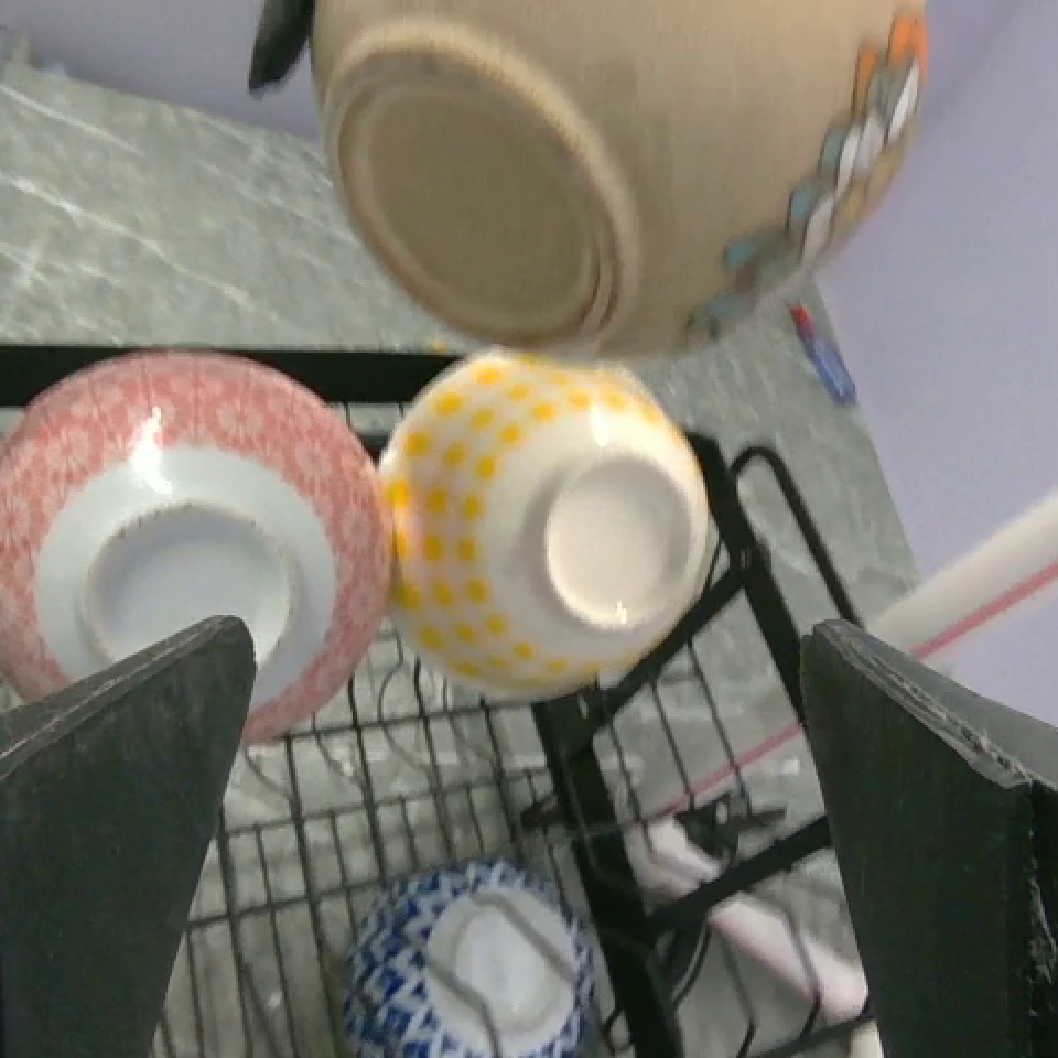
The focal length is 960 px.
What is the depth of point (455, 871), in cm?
43.4
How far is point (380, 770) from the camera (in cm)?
50.7
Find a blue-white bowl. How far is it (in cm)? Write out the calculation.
Pixel: (470, 953)
Opposite edges: (349, 958), (591, 958)
Apparent size = 591 - 349 = 242 px
Physical size ~ 10.7 cm
Depth = focal length * physical size / apparent size = 960 * 10.7 / 242 = 42.4 cm
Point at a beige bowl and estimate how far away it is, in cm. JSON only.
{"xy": [611, 164], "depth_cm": 14.0}
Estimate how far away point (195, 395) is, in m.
0.242
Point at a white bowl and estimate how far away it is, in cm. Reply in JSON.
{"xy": [177, 501], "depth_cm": 22.1}
